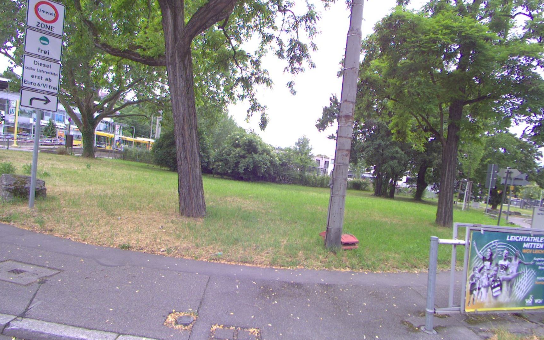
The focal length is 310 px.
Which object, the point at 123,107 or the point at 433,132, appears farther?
the point at 123,107

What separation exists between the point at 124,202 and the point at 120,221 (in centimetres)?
169

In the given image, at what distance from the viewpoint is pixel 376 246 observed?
6.28 m

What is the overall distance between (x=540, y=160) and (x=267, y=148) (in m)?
34.6

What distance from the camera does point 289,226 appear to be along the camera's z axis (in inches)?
311

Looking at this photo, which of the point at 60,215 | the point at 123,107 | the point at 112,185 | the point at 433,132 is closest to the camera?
the point at 60,215

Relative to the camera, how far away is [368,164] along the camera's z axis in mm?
30105

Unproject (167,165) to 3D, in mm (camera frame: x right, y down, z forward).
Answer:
(-9138, -372, 27439)

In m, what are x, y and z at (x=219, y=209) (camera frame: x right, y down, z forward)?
(-1.39, 1.01, 8.20)

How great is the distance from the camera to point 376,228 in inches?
322

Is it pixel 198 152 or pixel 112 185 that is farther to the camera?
pixel 112 185

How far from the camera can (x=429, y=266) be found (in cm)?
574

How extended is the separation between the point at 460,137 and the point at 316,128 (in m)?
18.4

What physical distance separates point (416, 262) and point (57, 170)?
45.3ft

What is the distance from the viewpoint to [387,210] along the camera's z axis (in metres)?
14.1

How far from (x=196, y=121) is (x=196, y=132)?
0.74ft

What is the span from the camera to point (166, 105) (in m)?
23.4

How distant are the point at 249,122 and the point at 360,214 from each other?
5321mm

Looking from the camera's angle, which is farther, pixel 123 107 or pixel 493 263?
pixel 123 107

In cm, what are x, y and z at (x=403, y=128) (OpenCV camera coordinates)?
(542, -163, 1308)

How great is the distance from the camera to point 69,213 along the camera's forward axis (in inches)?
244

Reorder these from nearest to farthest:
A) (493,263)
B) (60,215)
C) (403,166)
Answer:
(493,263) < (60,215) < (403,166)

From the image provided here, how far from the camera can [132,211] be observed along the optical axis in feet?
23.0
